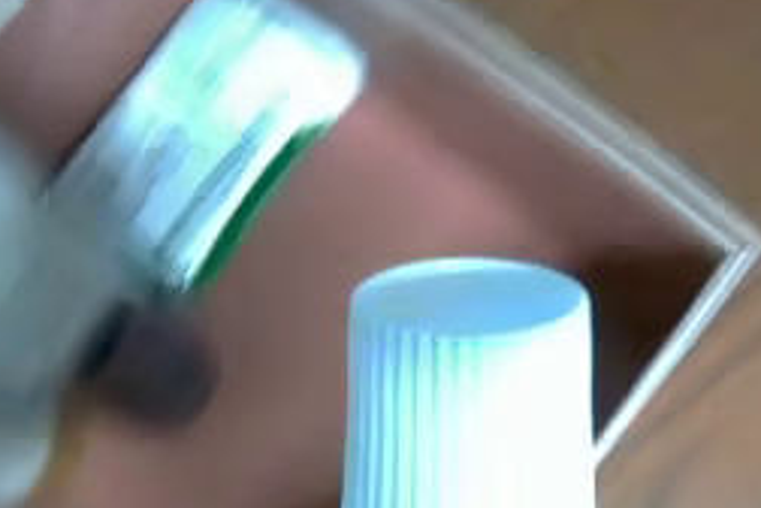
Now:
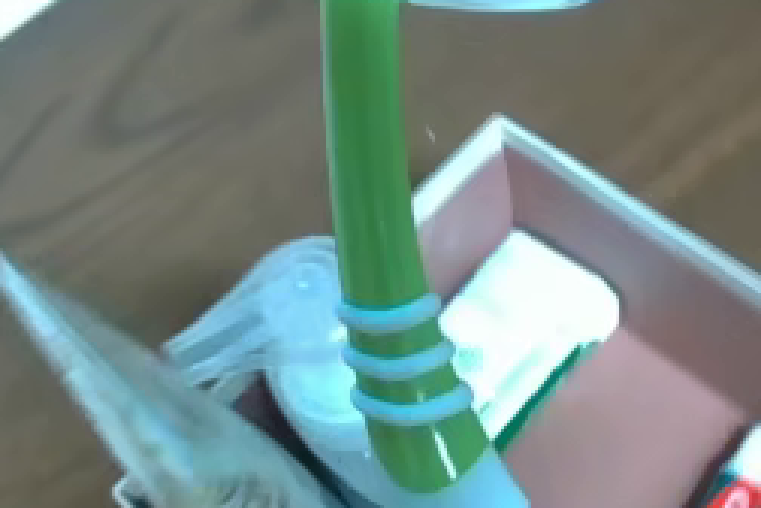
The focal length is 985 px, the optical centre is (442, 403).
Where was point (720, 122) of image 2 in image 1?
out of view
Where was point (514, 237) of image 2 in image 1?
out of view
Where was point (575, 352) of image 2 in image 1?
[300, 135]
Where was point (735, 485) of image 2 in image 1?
hidden
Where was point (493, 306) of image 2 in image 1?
[198, 75]
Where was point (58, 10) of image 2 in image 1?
out of view
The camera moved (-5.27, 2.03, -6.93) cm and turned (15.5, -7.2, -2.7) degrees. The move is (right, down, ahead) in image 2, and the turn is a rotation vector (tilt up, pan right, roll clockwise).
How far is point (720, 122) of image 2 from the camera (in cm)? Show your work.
In image 1: out of view, so can't triangulate
Depth ~ 44.9 cm
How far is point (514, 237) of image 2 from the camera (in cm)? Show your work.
In image 1: out of view, so can't triangulate
Depth ~ 40.3 cm
